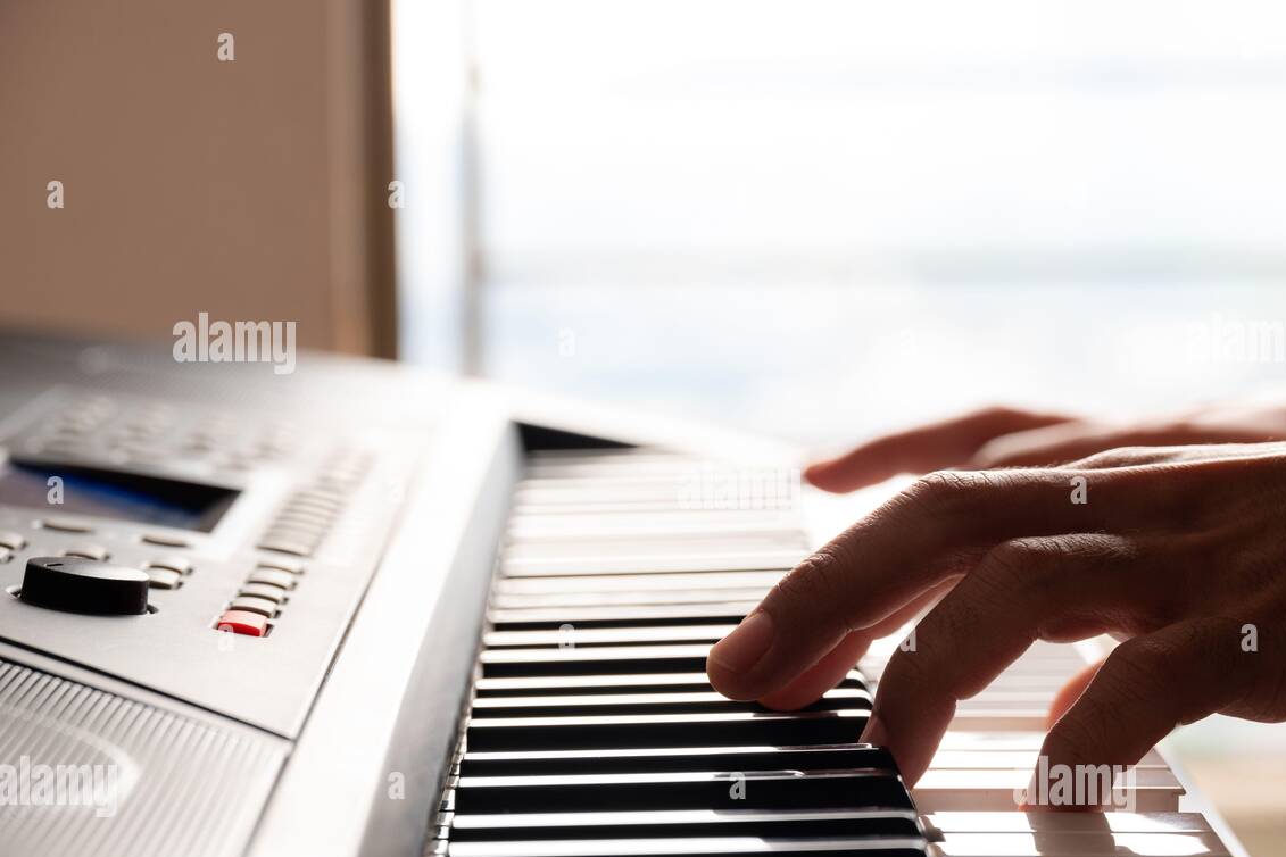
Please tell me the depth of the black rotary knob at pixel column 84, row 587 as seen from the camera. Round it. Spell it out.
Forty-one centimetres
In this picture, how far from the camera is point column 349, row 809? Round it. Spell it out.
Thirty-four centimetres
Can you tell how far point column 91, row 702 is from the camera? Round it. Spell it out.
Thirty-seven centimetres
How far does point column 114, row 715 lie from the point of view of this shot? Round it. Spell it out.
Thirty-seven centimetres
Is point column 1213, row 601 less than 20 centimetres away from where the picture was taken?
Nope
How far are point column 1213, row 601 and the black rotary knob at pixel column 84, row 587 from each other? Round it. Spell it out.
Twenty-four centimetres
